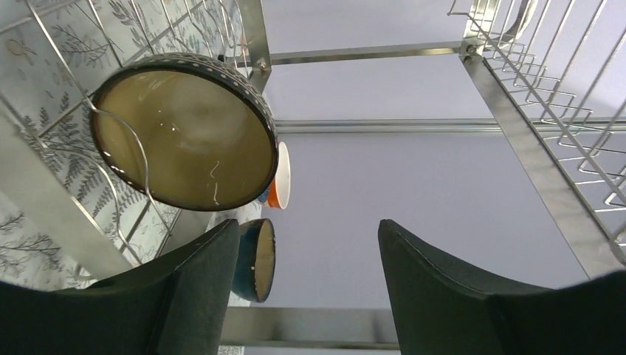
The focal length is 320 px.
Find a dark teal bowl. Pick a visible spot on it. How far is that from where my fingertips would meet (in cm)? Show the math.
Where the fingertips would meet: pixel (309, 221), depth ≈ 14.9 cm
Dark teal bowl: pixel (253, 280), depth ≈ 42.6 cm
Forward = object depth - fingertip depth = 42.6 - 14.9 = 27.7 cm
Right of the fingertips ≈ -8.0 cm
Down from the fingertips ≈ 11.5 cm
Total distance = √(forward² + right² + down²) = √(27.7² + (-8.0)² + 11.5²) = 31.0 cm
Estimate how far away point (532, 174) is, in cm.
26.8
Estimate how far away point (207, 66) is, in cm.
16.8
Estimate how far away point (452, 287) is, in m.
0.07
